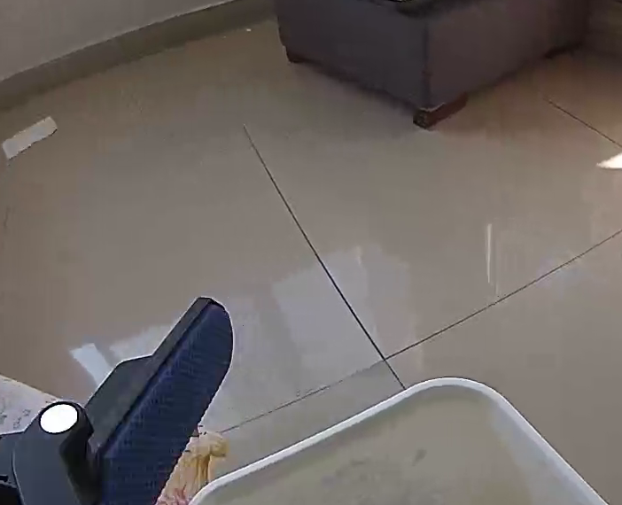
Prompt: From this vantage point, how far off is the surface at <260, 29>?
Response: Somewhere near 63.0in.

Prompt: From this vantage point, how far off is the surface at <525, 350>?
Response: Somewhere near 24.9in.

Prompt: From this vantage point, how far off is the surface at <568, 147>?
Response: Somewhere near 35.4in.

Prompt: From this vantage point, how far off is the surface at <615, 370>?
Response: Somewhere near 22.6in.

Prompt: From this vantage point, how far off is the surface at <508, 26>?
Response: Somewhere near 38.5in.

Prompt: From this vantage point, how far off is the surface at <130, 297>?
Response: Somewhere near 33.4in.

